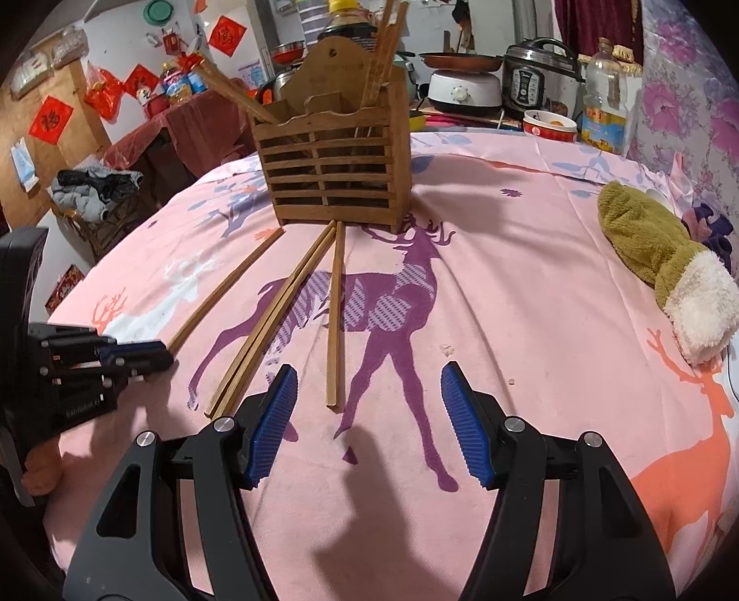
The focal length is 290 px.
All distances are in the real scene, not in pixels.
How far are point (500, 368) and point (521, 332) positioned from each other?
1.19 inches

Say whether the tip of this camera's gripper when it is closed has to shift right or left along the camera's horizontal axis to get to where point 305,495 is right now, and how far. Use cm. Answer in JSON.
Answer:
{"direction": "left", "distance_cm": 3.3}

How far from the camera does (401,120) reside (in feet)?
0.71

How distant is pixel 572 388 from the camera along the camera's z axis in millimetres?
125

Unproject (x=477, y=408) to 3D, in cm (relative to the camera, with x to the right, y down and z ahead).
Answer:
(3.4, 3.6, 8.0)

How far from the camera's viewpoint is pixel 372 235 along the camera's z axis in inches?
10.22

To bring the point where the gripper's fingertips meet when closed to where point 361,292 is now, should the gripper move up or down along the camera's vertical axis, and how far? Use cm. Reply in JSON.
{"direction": "up", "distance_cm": 3.9}

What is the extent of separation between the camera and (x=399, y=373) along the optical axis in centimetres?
15.4

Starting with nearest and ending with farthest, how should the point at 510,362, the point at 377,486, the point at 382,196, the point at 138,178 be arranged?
the point at 377,486
the point at 510,362
the point at 382,196
the point at 138,178

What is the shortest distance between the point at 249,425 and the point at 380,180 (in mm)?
216

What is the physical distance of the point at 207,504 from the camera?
0.04 m

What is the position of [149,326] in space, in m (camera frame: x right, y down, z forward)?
(-0.210, 0.030, 0.210)

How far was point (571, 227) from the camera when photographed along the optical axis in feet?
0.75

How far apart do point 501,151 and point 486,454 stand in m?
0.46

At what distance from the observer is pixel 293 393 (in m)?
0.10

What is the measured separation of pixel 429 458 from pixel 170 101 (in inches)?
79.57

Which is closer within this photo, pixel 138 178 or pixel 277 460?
pixel 277 460

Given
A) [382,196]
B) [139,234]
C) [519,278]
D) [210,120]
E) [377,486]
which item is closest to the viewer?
[377,486]

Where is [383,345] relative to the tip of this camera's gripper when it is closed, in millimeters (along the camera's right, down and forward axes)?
(7, -6, 40)

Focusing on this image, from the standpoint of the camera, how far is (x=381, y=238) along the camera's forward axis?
0.25 meters

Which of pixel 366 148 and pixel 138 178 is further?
pixel 138 178

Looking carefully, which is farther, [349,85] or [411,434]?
[349,85]

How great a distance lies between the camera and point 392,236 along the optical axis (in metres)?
0.25

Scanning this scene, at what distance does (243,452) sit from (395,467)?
0.08m

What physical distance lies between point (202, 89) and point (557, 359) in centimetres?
217.8

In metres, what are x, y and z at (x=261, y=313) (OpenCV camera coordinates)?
(-0.082, 0.014, 0.203)

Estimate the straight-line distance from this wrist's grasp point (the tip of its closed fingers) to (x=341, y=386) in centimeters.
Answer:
3.4
